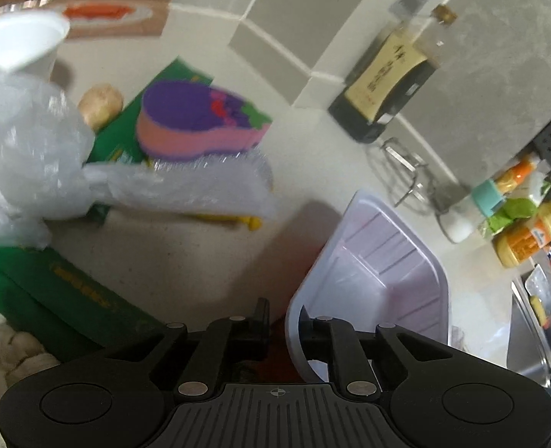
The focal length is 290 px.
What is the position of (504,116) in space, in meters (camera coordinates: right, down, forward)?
(0.379, -0.185, 0.338)

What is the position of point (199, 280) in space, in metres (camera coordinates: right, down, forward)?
(-0.048, 0.035, 0.173)

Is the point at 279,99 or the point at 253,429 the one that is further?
the point at 279,99

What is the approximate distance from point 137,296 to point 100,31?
36.6 cm

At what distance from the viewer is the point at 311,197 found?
280mm

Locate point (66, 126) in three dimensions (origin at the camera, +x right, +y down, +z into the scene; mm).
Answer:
(-94, -45, 99)

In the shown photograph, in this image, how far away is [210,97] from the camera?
0.705 feet

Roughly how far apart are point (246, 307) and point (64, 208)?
123mm

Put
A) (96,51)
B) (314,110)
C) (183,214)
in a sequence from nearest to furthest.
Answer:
(183,214) < (96,51) < (314,110)

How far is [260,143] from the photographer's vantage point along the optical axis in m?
0.29

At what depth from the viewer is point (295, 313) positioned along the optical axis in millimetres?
116

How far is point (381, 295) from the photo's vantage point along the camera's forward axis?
0.776 ft

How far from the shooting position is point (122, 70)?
10.25 inches

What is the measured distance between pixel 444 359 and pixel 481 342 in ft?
1.16

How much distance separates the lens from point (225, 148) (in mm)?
206

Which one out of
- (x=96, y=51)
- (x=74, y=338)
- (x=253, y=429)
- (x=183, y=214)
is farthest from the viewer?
(x=96, y=51)

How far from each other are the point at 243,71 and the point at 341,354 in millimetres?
424

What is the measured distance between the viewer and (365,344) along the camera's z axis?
0.292 feet

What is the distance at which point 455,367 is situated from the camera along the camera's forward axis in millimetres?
58

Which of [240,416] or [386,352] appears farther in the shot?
[386,352]

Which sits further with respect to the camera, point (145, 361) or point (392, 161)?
point (392, 161)

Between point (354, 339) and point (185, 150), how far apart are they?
6.32 inches

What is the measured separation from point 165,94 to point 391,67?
0.32 metres
